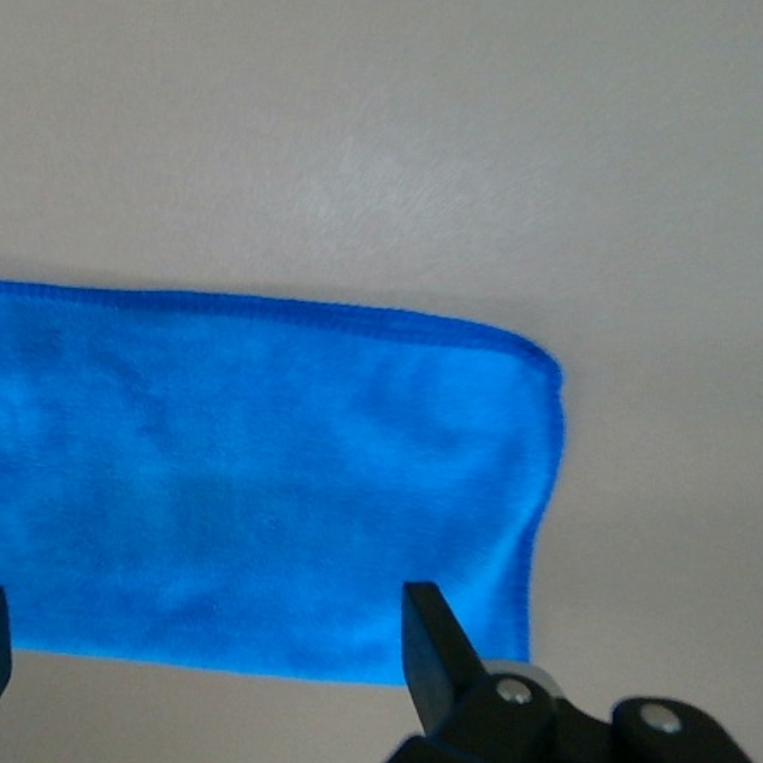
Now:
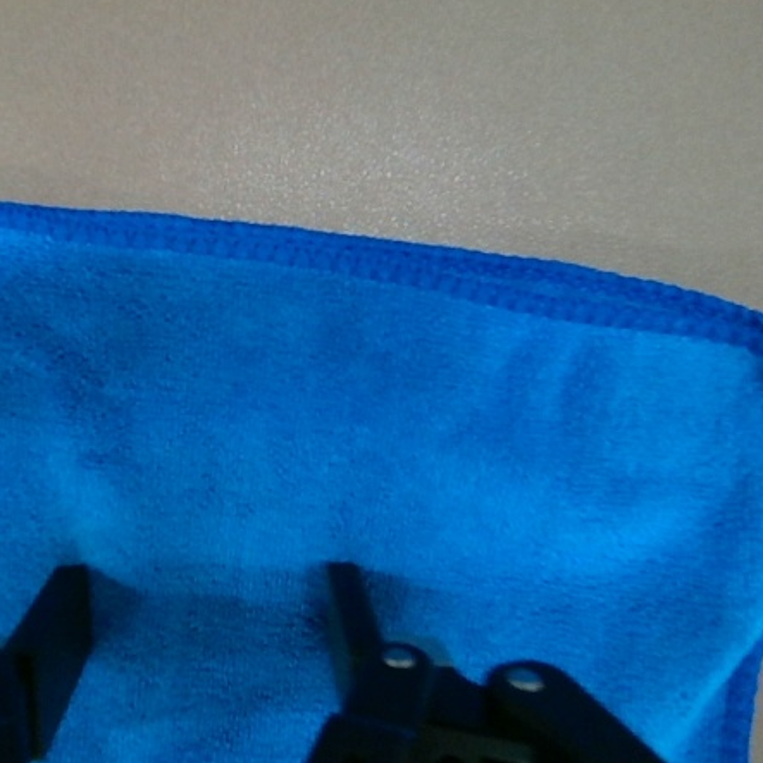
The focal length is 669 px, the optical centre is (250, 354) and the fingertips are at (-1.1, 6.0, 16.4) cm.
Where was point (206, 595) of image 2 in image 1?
[212, 507]
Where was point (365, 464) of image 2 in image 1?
[300, 428]
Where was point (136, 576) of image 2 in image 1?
[171, 497]
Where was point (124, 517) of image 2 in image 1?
[163, 463]
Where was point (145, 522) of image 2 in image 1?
[175, 465]
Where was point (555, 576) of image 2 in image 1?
[413, 490]
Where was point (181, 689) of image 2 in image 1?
[199, 563]
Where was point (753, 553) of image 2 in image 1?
[521, 471]
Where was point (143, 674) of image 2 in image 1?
[177, 554]
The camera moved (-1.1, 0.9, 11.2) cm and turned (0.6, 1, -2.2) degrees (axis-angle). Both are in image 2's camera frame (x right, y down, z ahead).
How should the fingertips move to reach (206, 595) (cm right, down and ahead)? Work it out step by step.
Match in image 1: (212, 507)
Lens distortion: small
With the camera's turn undone = (212, 507) rotated by (-0.6, -1, 2.2) degrees = (194, 513)
Disparity in y = 513 - 595 = -82 px
Pixels from centre = 513 - 354 = 159 px
Depth = (focal length * move down - pixels from centre * move ahead) / disparity = (669 * 0.9 - 159 * 11.2) / (-82) = (602.1 - 1780.8) / (-82) = -1178.7 / (-82) = 14.4 cm
Right of the camera = (x - centre x) * depth / focal length = (206 - 250) * 14.4 / 669 = -0.9 cm
Down from the camera = (y - centre y) * depth / focal length = (595 - 354) * 14.4 / 669 = 5.2 cm
Offset = (right, down, depth) - fingertips = (-0.9, 5.2, 14.4) - (-1.1, 6.0, 16.4) = (0.2, -0.8, -2.0) cm
Between the fingers? yes
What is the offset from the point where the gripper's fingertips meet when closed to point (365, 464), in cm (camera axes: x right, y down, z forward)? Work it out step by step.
Match in image 1: (300, 428)
Lens distortion: small
With the camera's turn undone = (300, 428) rotated by (-0.6, -1, 2.2) degrees = (285, 437)
Disparity in x = 285 - 365 = -80 px
Pixels from centre = 285 - 250 = 35 px
Depth = (focal length * move right - pixels from centre * move ahead) / disparity = (669 * (-1.1) - 35 * 11.2) / (-80) = (-735.9 - 392) / (-80) = -1127.9 / (-80) = 14.1 cm
Right of the camera = (x - centre x) * depth / focal length = (365 - 250) * 14.1 / 669 = 2.4 cm
Down from the camera = (y - centre y) * depth / focal length = (464 - 354) * 14.1 / 669 = 2.3 cm
Offset = (right, down, depth) - fingertips = (2.4, 2.3, 14.1) - (-1.1, 6.0, 16.4) = (3.5, -3.7, -2.3) cm
Between the fingers? no
